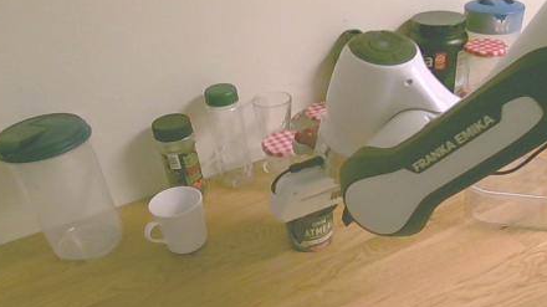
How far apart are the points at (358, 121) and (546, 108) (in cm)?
21.9
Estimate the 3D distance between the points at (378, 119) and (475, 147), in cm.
15.9
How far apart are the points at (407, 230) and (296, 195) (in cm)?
18.8
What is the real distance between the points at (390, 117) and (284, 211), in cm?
19.0
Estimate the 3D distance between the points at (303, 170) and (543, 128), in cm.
31.1
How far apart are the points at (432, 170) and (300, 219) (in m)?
0.301
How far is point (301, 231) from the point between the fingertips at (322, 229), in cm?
6.5
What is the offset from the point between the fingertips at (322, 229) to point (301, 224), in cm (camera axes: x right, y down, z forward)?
-3.0, -1.0, -7.7
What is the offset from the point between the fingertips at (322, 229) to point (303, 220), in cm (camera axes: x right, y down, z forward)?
-2.7, -1.5, -8.2
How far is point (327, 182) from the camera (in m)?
0.619
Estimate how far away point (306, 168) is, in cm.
59.4
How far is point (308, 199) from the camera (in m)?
0.632
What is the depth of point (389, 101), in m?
0.499
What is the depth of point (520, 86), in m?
0.338
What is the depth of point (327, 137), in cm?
56.9
